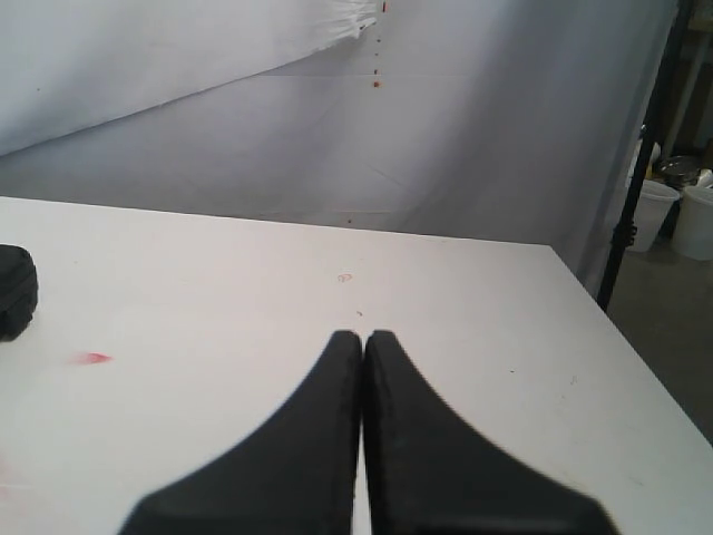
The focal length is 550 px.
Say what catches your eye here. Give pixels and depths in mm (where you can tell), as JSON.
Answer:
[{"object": "case", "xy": [17, 292]}, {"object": "black stand pole", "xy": [646, 156], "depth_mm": 940}]

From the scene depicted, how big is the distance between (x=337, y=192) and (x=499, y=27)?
0.38m

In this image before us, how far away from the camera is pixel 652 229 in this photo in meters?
2.54

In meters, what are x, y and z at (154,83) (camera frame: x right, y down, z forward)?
(-0.321, -0.259, 0.880)

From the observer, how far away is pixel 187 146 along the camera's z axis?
0.93m

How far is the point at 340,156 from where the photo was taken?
3.142ft

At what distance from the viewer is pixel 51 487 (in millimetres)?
326

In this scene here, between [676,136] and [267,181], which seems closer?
[267,181]

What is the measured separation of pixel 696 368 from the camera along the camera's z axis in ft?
5.82

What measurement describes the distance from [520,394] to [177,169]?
0.71m

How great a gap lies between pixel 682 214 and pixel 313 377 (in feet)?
9.72

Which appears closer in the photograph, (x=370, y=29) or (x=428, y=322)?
(x=428, y=322)

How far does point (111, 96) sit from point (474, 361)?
28.36 inches

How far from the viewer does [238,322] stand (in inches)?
19.50

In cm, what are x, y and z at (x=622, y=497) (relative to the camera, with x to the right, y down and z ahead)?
(17.7, 16.7, 36.8)

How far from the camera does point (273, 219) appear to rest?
3.285ft

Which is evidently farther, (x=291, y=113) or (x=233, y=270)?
(x=291, y=113)

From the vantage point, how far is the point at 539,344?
20.39 inches
